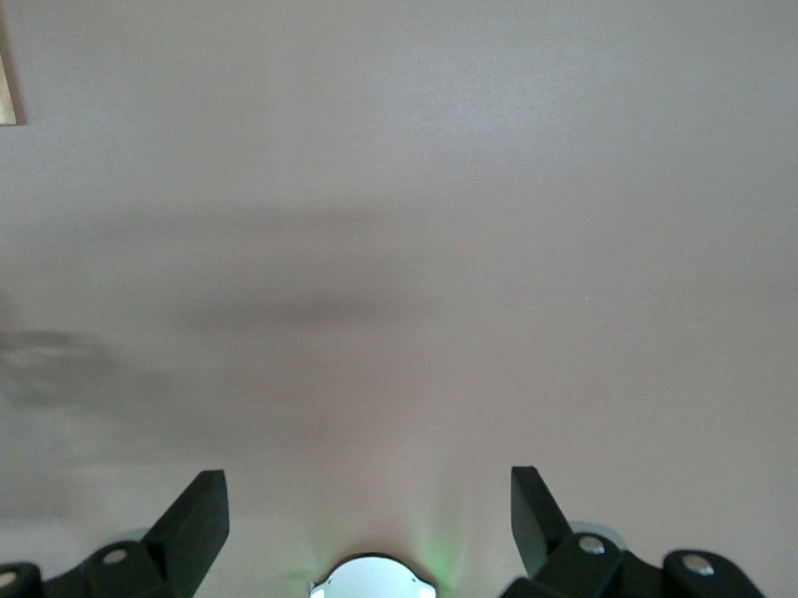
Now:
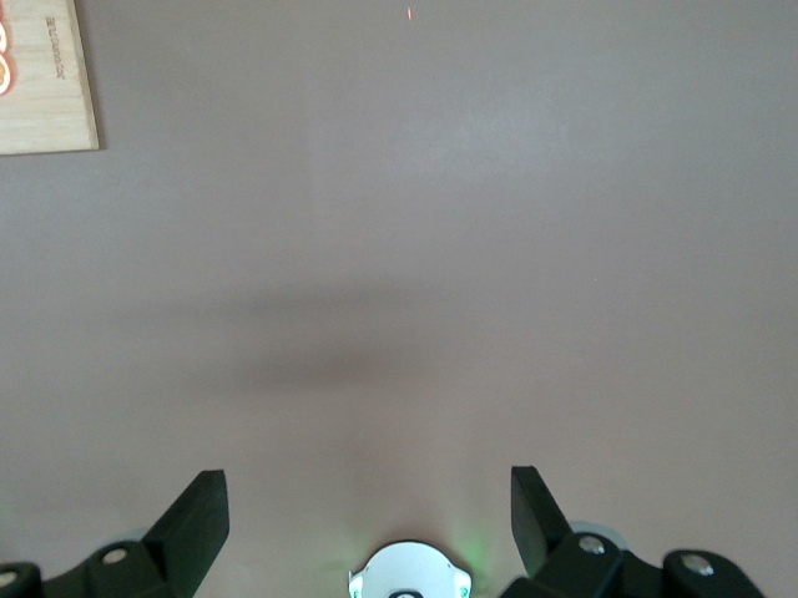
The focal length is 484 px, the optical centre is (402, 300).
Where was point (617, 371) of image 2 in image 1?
[600, 392]
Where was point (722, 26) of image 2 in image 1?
[752, 18]
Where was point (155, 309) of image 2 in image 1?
[94, 310]
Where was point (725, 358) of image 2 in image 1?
[711, 381]
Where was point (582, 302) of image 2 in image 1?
[569, 319]
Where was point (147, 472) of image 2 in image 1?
[93, 480]
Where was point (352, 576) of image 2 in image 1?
[313, 587]
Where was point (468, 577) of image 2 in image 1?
[433, 591]
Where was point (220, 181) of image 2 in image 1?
[165, 169]
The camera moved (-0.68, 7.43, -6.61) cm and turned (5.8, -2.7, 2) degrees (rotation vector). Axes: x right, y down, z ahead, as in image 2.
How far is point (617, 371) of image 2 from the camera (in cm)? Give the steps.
Match in image 1: (600, 392)
Lens distortion: small
With the camera's turn undone = (600, 392) rotated by (-5.8, 2.7, -2) degrees = (637, 439)
Parallax in y = 439 - 371 = 68 px
Pixels from centre = 439 - 300 = 139 px
Depth = (focal length * move down - pixels from centre * move ahead) / parallax = (484 * 7.43 - 139 * (-6.61)) / 68 = (3596.12 - (-918.79)) / 68 = 4514.91 / 68 = 66.4 cm
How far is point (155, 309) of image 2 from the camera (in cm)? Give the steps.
Match in image 1: (94, 310)
Lens distortion: small
With the camera's turn undone = (94, 310) rotated by (-5.8, 2.7, -2) degrees = (124, 368)
Parallax in y = 368 - 309 = 59 px
Pixels from centre = 368 - 300 = 68 px
Depth = (focal length * move down - pixels from centre * move ahead) / parallax = (484 * 7.43 - 68 * (-6.61)) / 59 = (3596.12 - (-449.48)) / 59 = 4045.6 / 59 = 68.6 cm
